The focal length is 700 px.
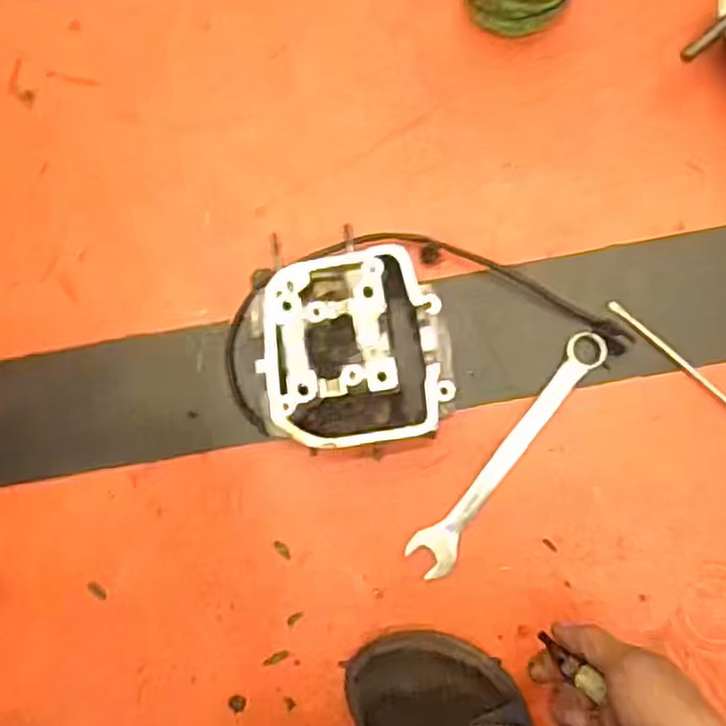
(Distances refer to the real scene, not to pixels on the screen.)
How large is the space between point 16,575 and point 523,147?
495mm

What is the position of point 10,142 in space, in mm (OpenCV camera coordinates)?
(-279, -174, 549)

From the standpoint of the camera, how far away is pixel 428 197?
525mm

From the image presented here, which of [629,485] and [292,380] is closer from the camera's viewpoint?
[292,380]

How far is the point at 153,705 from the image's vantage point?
0.497m

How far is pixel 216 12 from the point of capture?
0.559 meters

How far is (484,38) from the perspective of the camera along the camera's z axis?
530 mm

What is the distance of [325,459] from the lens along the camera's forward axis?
0.498 m

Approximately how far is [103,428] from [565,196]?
40.1cm

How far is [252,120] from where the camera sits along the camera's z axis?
0.545 m

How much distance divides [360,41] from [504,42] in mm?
110

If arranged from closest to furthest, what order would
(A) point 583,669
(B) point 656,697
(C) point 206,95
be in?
(B) point 656,697 < (A) point 583,669 < (C) point 206,95

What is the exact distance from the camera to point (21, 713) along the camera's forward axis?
1.661ft

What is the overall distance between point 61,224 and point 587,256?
1.313ft

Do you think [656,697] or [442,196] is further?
[442,196]

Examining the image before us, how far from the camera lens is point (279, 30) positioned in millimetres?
552

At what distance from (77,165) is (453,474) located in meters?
0.377

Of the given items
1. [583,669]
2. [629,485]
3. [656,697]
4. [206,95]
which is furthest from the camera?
[206,95]

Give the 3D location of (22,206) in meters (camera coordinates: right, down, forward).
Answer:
(-0.266, -0.123, 0.543)

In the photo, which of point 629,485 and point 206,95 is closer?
point 629,485

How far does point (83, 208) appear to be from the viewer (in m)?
0.546

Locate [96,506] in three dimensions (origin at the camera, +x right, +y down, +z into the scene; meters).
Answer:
(-0.198, 0.107, 0.516)

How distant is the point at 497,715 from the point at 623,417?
0.213 metres
